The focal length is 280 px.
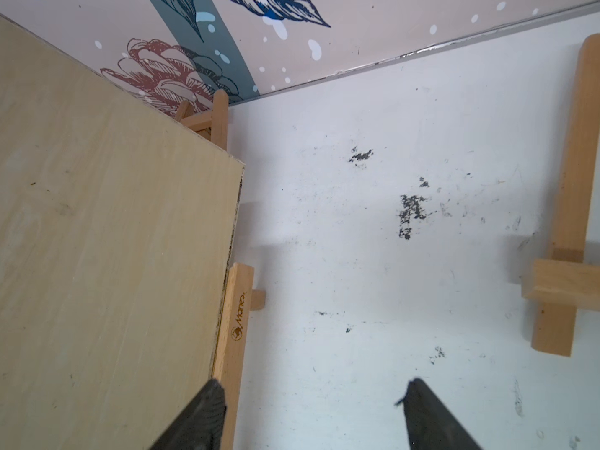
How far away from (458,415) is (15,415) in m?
0.279

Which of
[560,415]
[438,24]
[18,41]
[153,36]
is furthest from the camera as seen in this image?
[153,36]

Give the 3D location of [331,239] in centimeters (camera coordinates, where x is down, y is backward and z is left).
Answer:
(1.4, -29.8, -3.4)

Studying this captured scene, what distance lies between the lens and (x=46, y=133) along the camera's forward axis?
0.203 m

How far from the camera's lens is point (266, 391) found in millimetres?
254

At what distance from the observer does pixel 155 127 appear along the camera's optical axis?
25.5 cm

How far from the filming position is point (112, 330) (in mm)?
206

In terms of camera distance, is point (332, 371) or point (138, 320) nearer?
point (138, 320)

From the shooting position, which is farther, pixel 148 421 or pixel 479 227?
pixel 479 227

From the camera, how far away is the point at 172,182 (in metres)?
0.255

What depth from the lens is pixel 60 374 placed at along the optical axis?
0.182 meters

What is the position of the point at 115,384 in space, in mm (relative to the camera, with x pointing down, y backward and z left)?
(104, -200, 127)

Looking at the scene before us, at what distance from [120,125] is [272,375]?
9.35 inches

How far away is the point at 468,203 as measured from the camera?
0.854ft

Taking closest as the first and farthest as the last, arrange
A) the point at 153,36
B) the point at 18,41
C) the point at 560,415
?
the point at 560,415, the point at 18,41, the point at 153,36

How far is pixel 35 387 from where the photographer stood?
0.173 metres

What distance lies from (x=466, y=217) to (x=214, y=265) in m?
0.233

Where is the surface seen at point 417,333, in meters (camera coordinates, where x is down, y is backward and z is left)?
(0.085, -0.229, -0.099)

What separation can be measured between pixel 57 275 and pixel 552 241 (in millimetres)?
348

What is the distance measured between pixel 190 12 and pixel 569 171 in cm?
48.0

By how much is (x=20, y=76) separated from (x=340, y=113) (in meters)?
0.301

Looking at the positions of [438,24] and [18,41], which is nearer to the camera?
[18,41]

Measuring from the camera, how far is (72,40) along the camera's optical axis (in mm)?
468
